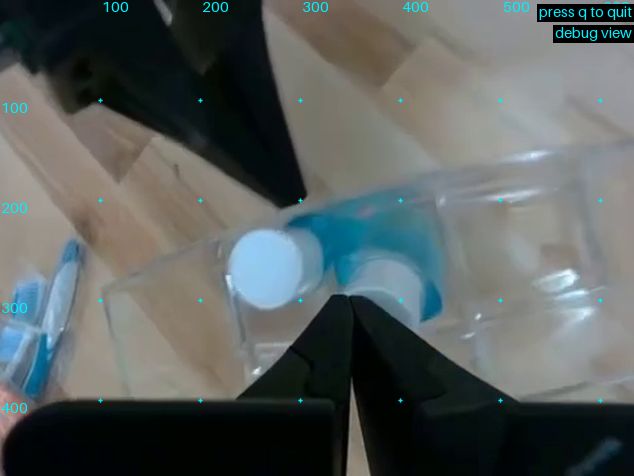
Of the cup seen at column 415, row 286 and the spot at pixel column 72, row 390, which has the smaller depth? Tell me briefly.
Going with the cup seen at column 415, row 286.
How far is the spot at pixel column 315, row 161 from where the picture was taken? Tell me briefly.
About 21.3 centimeters.
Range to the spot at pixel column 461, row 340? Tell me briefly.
19.7 centimeters or so.
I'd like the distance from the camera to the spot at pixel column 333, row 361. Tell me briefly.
That's 7.0 centimeters.
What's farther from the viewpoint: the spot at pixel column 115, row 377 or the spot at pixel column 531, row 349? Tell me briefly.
The spot at pixel column 115, row 377 is more distant.
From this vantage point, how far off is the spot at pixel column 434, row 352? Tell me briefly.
Maybe 7.4 centimeters.
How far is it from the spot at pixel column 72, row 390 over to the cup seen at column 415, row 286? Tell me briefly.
Roughly 25.6 centimeters in a straight line.
